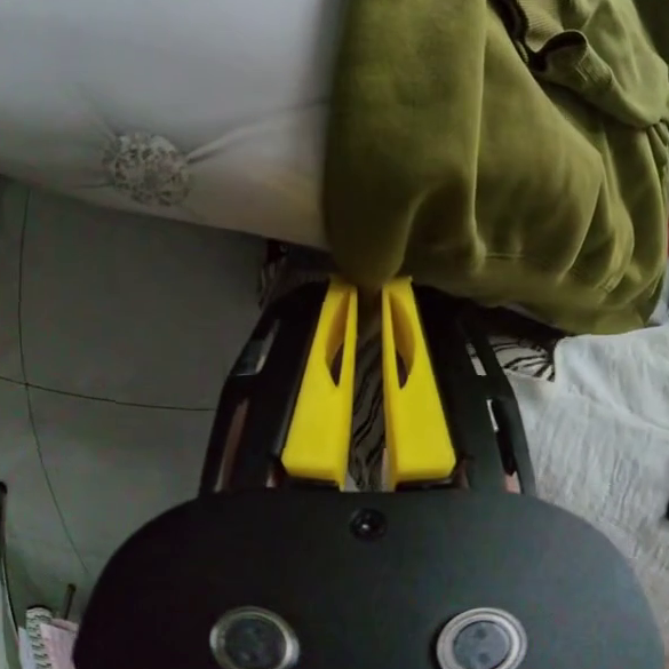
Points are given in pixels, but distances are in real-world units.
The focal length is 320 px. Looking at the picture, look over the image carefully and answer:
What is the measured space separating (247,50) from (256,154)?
4.2cm

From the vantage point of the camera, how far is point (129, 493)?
105.7 cm

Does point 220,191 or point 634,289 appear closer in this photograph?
point 220,191

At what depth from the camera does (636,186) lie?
0.21 meters

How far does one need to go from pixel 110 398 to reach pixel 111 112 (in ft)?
3.81

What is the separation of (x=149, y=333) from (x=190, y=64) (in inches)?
40.91

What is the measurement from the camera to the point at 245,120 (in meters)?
0.10

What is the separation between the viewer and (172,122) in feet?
0.31

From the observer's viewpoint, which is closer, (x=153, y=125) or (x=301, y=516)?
(x=301, y=516)

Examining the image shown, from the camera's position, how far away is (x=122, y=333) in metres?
0.93

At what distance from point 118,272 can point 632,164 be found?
3.877 feet

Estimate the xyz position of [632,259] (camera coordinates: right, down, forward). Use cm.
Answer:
(32.8, -6.9, 24.9)

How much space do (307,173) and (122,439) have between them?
1.26 meters

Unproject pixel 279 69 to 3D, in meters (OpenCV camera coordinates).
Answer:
(-0.025, -0.099, 0.095)

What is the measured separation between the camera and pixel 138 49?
0.07 m

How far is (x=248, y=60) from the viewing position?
0.295ft

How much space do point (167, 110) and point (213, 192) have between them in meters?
0.04

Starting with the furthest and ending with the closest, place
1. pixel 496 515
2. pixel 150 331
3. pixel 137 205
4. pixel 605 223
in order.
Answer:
pixel 150 331, pixel 605 223, pixel 137 205, pixel 496 515

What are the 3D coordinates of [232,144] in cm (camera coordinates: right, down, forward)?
(-4.2, -7.1, 10.8)

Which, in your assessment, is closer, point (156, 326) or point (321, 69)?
point (321, 69)

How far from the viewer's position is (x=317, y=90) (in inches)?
4.11

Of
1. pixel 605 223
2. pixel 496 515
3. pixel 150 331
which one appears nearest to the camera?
pixel 496 515

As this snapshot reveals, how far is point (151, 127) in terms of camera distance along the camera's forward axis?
0.309 ft
